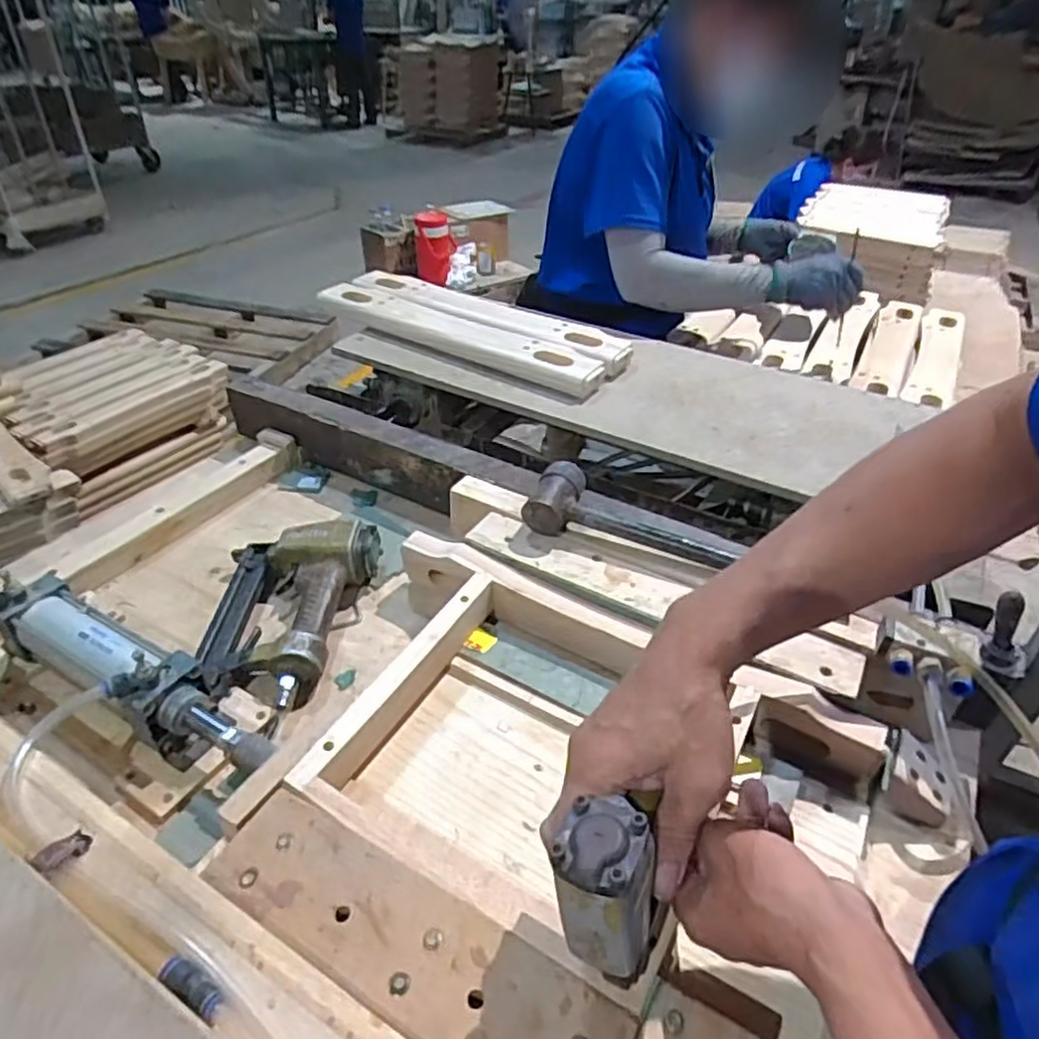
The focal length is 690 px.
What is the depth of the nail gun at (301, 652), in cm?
70.7
